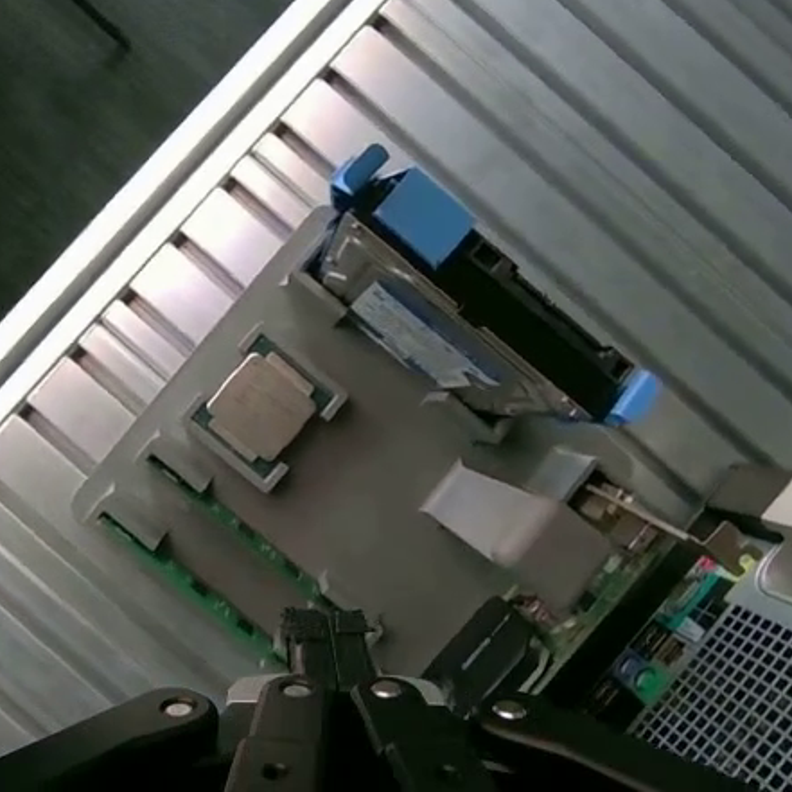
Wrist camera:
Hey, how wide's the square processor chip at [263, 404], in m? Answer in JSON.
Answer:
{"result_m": 0.043}
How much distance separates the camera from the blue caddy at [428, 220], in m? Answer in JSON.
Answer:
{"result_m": 0.214}
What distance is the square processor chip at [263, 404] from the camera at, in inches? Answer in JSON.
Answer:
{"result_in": 13.8}
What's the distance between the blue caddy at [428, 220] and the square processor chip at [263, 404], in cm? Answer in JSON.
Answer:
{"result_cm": 15.9}
